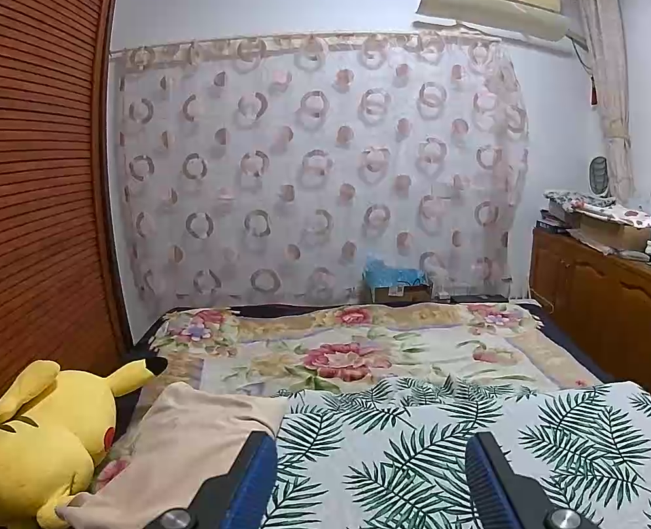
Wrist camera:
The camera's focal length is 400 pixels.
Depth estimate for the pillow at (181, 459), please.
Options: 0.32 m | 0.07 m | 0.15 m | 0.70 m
0.32 m
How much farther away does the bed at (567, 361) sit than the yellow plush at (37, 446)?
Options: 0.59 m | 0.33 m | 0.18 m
0.59 m
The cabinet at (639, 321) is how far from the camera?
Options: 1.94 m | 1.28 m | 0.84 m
1.28 m
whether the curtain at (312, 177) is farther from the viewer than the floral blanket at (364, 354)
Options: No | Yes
Yes
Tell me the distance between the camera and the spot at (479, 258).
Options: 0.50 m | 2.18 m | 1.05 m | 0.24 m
2.18 m
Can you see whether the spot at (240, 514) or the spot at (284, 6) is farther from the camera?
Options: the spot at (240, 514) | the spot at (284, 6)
the spot at (284, 6)
